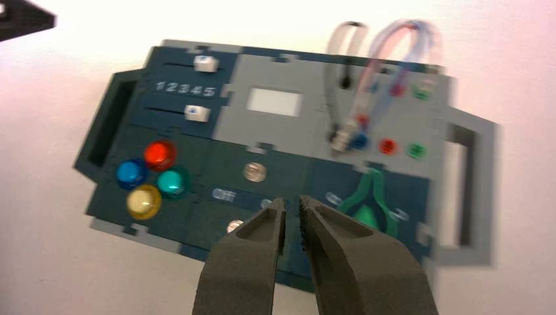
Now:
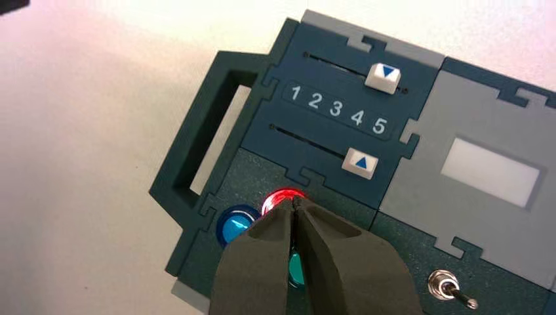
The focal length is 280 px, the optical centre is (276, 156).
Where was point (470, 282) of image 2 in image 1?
[268, 165]
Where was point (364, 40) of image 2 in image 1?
[197, 48]
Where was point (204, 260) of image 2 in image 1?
[110, 198]
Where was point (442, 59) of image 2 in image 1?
[240, 48]
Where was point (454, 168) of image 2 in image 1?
[253, 105]
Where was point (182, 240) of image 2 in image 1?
[97, 190]
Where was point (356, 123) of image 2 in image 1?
[194, 93]
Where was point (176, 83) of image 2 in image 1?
hidden
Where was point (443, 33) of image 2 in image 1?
[277, 42]
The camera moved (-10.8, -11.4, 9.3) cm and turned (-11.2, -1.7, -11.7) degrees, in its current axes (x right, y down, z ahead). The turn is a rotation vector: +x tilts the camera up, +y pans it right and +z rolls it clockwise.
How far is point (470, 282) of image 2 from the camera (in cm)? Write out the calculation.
Same point in image 1: (268, 165)
Lens distortion: small
With the camera's turn undone = (268, 165) rotated by (11.2, 1.7, 11.7) degrees = (280, 109)
Disparity in x = 280 − 470 = -190 px
Pixels from centre = 280 − 276 = 4 px
Depth = (focal length × move right − pixels from centre × move ahead) ÷ disparity = (280 × (-10.8) − 4 × 9.3) ÷ (-190) = (-3024 − 37.2) ÷ (-190) = -3061.2 ÷ (-190) = 16.1 cm
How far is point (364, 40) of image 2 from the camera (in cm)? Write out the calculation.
Same point in image 1: (197, 48)
Lens distortion: small
With the camera's turn undone = (197, 48) rotated by (11.2, 1.7, 11.7) degrees = (230, -35)
Disparity in x = 230 − 364 = -134 px
Pixels from centre = 230 − 276 = -46 px
Depth = (focal length × move right − pixels from centre × move ahead) ÷ disparity = (280 × (-10.8) − (-46) × 9.3) ÷ (-134) = (-3024 − (-427.8)) ÷ (-134) = -2596.2 ÷ (-134) = 19.4 cm
